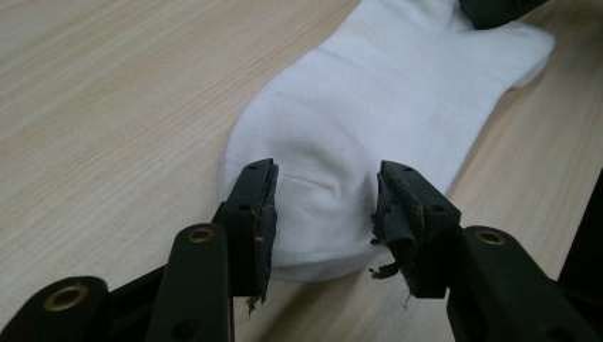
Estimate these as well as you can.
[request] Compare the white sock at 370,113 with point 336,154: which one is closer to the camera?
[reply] Point 336,154 is closer to the camera.
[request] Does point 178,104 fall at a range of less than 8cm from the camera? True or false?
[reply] False.
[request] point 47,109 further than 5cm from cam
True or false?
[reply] True.
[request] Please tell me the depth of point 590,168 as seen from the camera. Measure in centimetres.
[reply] Point 590,168 sits about 14.1cm away.
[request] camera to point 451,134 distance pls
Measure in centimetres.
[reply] That's 12.5cm.
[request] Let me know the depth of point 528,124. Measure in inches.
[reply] Roughly 5.8in from the viewpoint.
